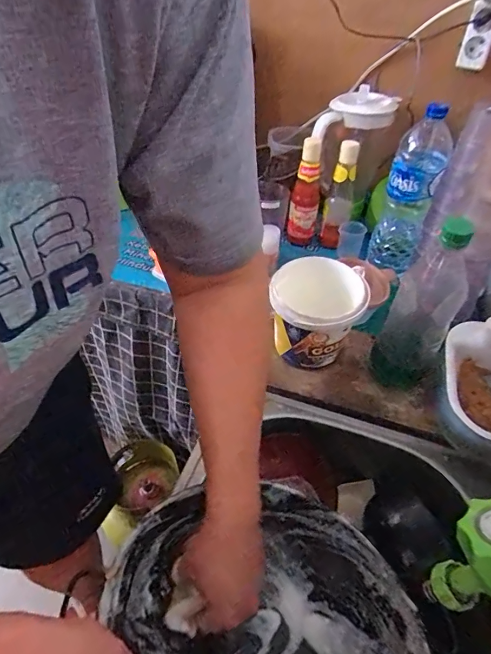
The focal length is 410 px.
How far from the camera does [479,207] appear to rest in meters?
0.56

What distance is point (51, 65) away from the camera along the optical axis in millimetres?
179

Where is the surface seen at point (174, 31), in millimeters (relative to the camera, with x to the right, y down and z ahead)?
(-34, -144, 198)

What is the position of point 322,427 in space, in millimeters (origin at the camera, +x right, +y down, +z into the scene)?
(112, 147, 592)

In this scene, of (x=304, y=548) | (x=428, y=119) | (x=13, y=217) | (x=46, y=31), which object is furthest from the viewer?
(x=428, y=119)

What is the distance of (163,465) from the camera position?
107.7cm

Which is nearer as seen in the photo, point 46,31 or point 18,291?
point 46,31

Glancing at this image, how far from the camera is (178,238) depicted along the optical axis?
31.0cm

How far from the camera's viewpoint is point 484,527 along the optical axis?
9.80 inches

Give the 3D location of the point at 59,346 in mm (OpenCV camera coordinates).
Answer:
(-126, 13, 276)

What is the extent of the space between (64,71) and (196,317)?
0.23 m

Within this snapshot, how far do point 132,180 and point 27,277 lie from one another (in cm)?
8.8

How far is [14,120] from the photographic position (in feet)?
0.59

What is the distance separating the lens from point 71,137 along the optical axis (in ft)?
0.65

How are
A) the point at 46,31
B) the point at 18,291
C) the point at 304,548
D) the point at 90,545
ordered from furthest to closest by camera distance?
1. the point at 90,545
2. the point at 304,548
3. the point at 18,291
4. the point at 46,31

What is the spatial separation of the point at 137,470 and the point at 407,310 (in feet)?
2.65

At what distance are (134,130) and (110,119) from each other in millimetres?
26

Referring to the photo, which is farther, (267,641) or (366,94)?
(366,94)

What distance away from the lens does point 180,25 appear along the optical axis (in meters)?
0.20

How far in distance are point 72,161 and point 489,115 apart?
55.5 cm

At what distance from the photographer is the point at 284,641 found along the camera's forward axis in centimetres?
45.2

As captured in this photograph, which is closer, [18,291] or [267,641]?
[18,291]

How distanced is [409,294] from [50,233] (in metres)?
0.42
